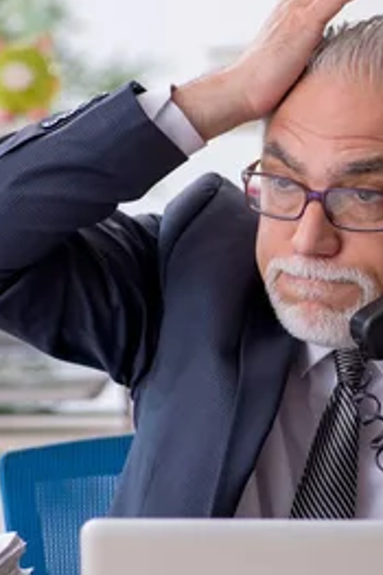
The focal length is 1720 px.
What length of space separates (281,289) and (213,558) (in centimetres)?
68

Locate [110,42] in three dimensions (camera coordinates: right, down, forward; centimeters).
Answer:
(-22, -66, 466)

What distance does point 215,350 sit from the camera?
76.0 inches

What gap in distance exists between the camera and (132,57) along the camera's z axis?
15.2 ft

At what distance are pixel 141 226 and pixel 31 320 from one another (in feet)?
0.63

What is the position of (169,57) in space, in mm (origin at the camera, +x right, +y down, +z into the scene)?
(-59, -621, 4661)

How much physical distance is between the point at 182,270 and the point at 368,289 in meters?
0.25

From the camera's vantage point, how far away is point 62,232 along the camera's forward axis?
1951 millimetres

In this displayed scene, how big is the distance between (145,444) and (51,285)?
0.24m

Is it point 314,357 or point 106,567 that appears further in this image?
point 314,357

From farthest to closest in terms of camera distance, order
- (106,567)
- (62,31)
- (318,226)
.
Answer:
(62,31)
(318,226)
(106,567)

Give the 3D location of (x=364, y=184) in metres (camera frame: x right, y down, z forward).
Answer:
(0.19, -0.11, 1.88)

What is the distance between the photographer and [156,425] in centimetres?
194

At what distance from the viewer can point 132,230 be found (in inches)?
83.8

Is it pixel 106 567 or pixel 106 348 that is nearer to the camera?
pixel 106 567

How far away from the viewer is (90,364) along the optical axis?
2.13 meters

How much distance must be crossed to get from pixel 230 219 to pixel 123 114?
0.25m

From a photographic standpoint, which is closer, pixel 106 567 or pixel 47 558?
pixel 106 567

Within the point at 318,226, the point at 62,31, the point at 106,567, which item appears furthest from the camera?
the point at 62,31

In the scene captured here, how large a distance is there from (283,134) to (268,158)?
3cm

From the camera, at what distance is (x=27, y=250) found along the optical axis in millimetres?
1963

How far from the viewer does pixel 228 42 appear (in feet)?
15.2

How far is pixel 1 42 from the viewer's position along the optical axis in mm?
3372
